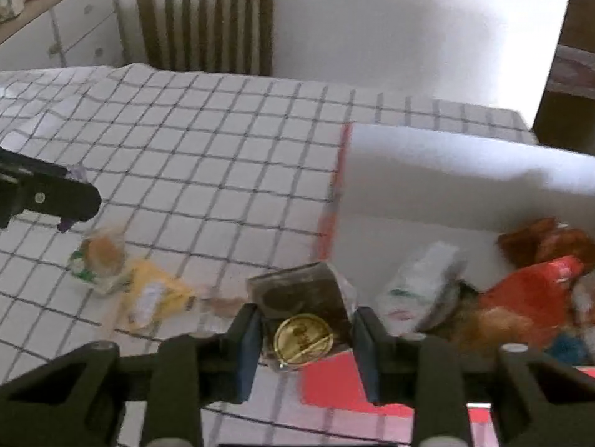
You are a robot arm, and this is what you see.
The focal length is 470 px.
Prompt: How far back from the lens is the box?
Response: 43.1 centimeters

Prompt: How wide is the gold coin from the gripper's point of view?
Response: 1.7 centimeters

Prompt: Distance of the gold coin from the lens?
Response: 13.3 centimeters

